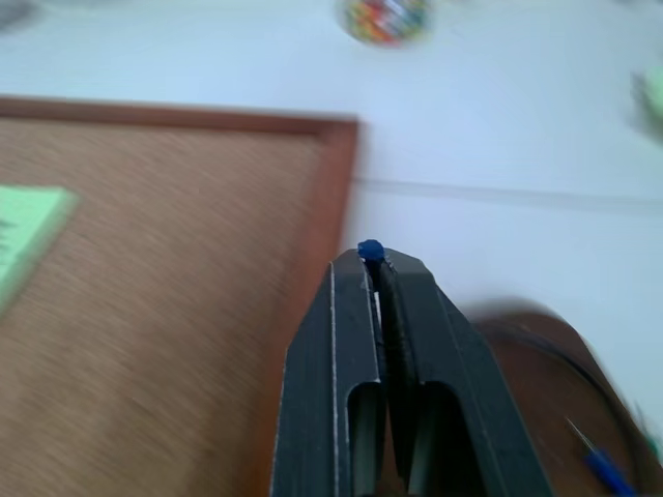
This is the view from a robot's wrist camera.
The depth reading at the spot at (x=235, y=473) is 0.122 metres.
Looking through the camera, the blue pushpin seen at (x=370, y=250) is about 0.096 metres away.
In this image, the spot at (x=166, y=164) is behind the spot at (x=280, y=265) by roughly 0.041 metres.
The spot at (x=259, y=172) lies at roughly 0.200 metres from the camera.
